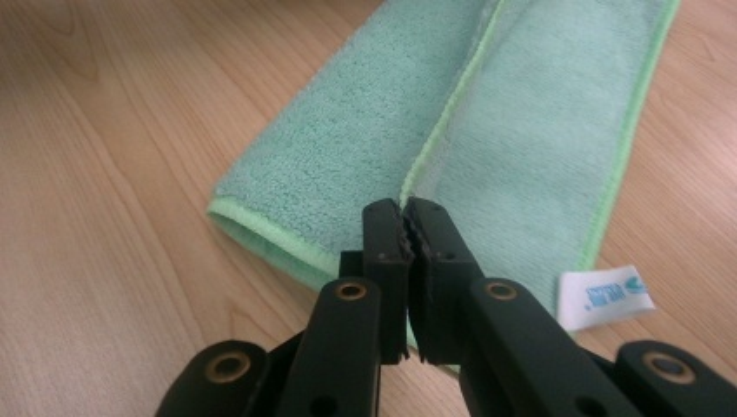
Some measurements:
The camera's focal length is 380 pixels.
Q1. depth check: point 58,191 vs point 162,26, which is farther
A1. point 162,26

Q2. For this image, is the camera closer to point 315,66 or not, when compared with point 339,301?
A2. No

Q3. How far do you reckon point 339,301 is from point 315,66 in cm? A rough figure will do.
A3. 16

